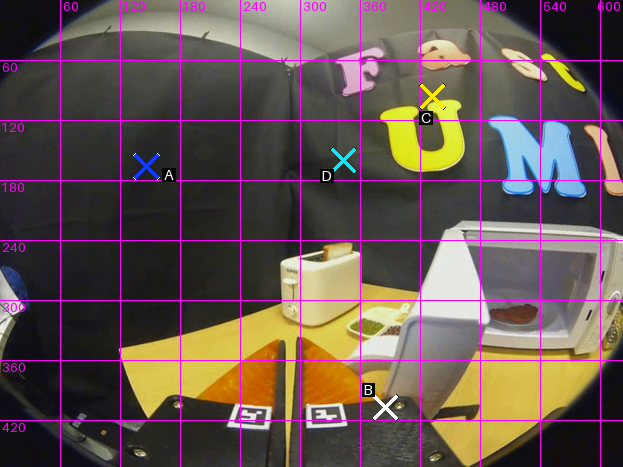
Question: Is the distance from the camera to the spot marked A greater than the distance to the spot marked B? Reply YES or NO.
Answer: YES.

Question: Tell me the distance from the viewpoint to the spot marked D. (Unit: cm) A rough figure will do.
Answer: 92 cm.

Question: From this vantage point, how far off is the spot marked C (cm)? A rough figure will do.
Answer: 67 cm.

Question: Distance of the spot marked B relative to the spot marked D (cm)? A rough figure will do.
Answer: 95 cm.

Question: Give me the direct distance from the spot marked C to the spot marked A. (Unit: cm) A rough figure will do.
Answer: 106 cm.

